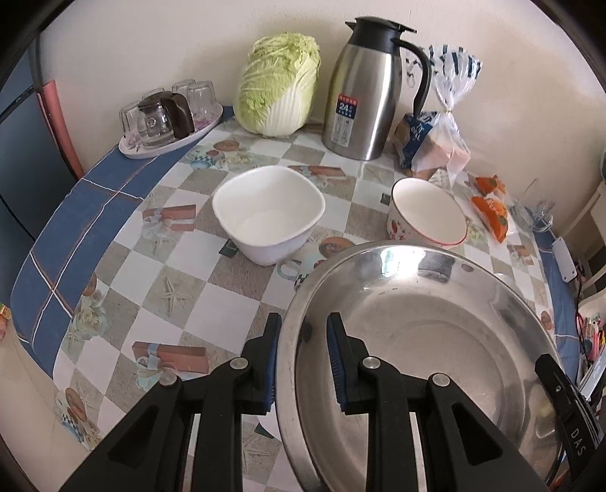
> Work out which of the surface at (254,267) and the surface at (199,343) is closer to the camera.
The surface at (199,343), it seems.
> Tell me the distance from the viewpoint to the surface at (275,220). Answer in meters.
That's 0.29 m.
> What's the camera's distance to the surface at (485,331), in meters?
It's roughly 0.14 m from the lens.
> What's the range from the camera to the surface at (311,140), in meters?
Depth: 0.42 m.
